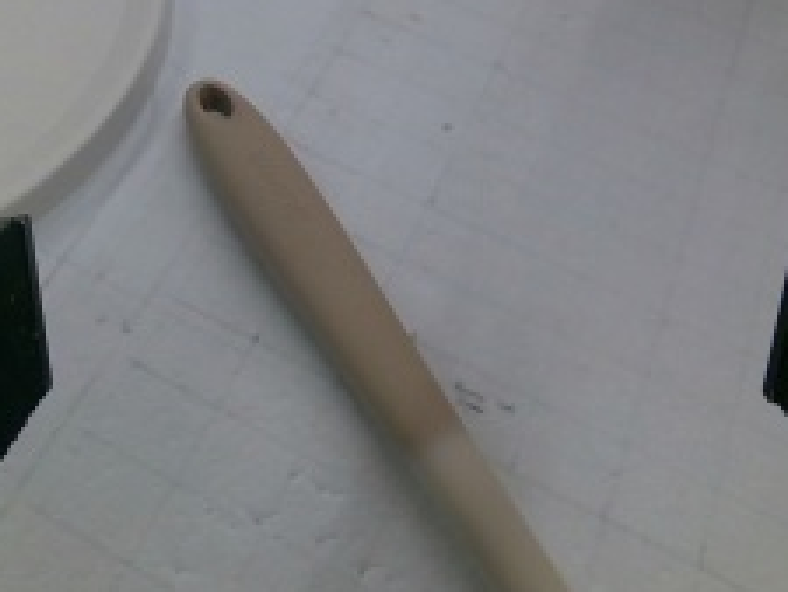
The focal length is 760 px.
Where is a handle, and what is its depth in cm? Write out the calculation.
Position in the image: (274, 204)
Opposite edges: (348, 383), (409, 342)
Size in the image = √((409 − 348)² + (383 − 342)²) = 73 px
True size ≈ 1.8 cm
Distance from the camera = focal length × true size ÷ size in the image = 760 × 1.8 ÷ 73 = 18.7 cm
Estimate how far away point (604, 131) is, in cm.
23.9
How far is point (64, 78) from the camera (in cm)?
21.8
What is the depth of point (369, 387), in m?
0.180
